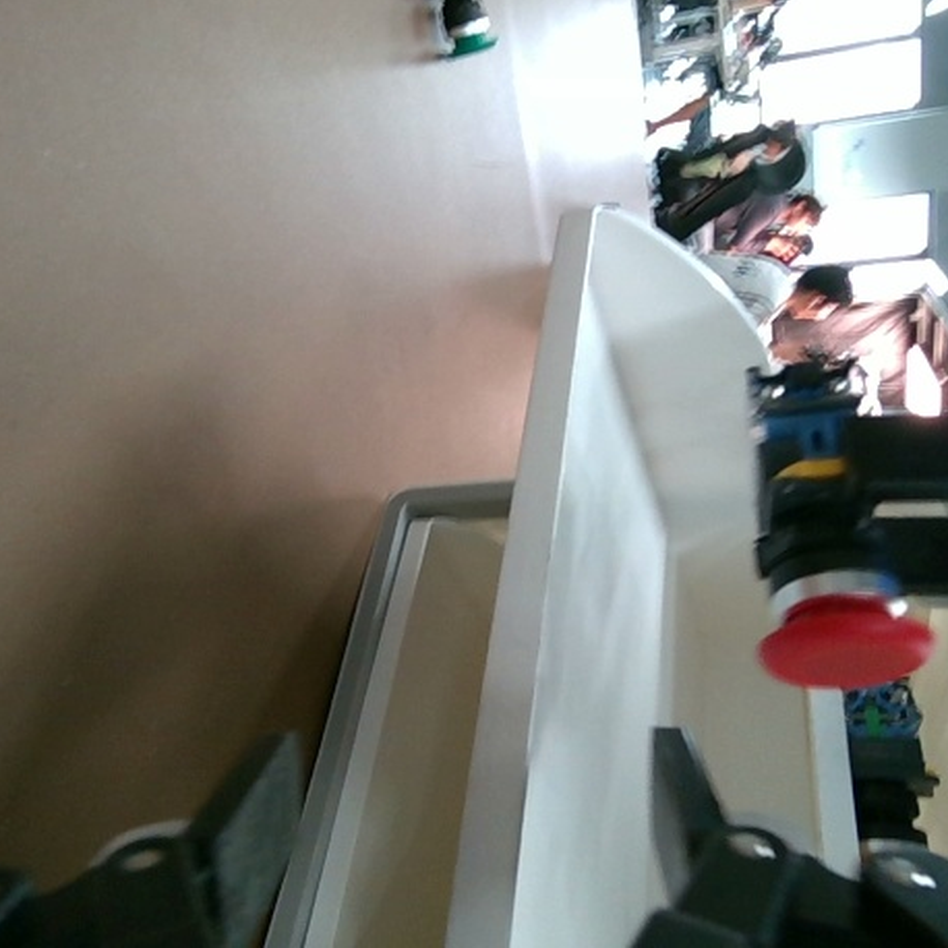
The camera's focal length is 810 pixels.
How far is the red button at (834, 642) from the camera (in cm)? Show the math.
Real size ≈ 3.6 cm
Endpoints: (762, 642), (932, 642)
Size in the image = 932 − 762 = 170 px
Distance = focal length × real size ÷ size in the image = 810 × 3.6 ÷ 170 = 17.2 cm
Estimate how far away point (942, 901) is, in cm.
9.6
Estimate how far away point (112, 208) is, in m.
0.26
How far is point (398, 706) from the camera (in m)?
0.38
